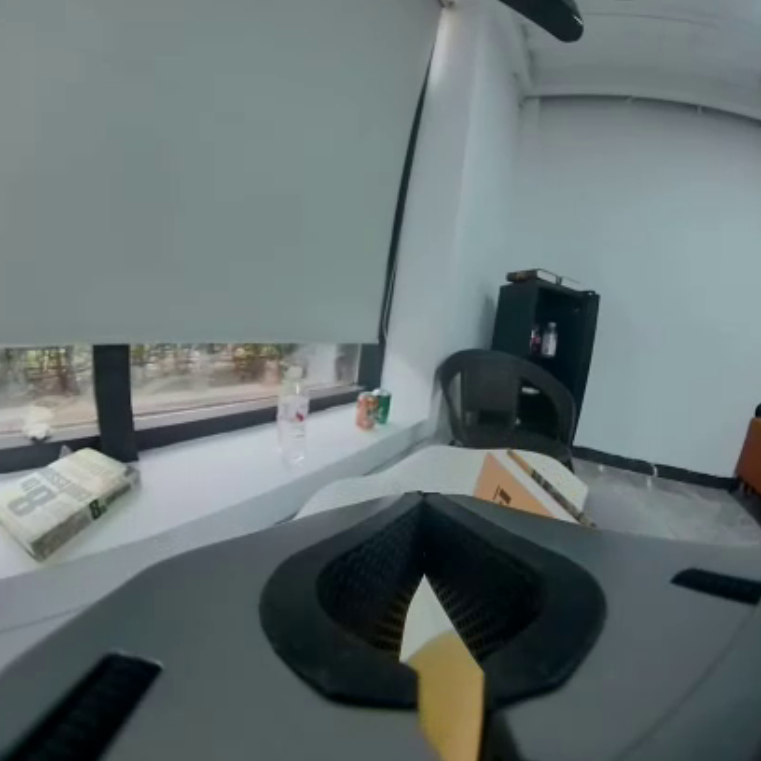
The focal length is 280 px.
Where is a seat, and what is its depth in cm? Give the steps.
Position in the image: (484, 385)
Edge pixels: (442, 391), (576, 417)
Span in pixels = sqrt((576 - 442)^2 + (417 - 391)^2) = 136 px
Physical span ≈ 55.0 cm
Depth = focal length * physical span / span in pixels = 280 * 55.0 / 136 = 113.2 cm
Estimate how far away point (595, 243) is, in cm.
172.5
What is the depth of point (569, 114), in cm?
171.0
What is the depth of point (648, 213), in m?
1.54
